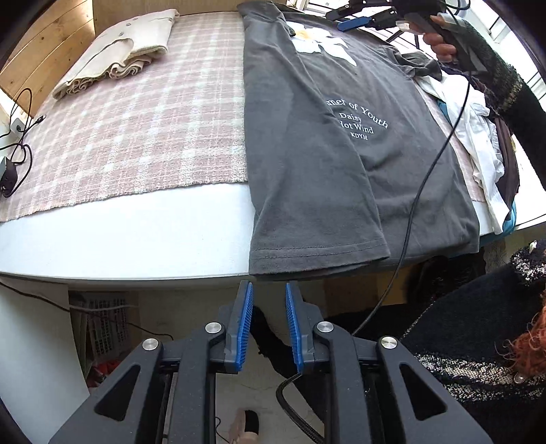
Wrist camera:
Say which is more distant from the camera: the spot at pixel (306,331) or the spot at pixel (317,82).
The spot at pixel (317,82)

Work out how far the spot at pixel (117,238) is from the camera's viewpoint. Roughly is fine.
Approx. 0.15 m

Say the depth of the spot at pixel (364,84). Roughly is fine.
Approx. 0.25 m

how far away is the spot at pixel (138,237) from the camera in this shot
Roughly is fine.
Approx. 0.15 m

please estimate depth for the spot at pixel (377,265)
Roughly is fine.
Approx. 0.18 m

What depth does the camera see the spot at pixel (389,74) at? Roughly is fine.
Approx. 0.28 m

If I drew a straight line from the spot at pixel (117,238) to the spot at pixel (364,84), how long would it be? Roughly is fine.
Approx. 0.38 m

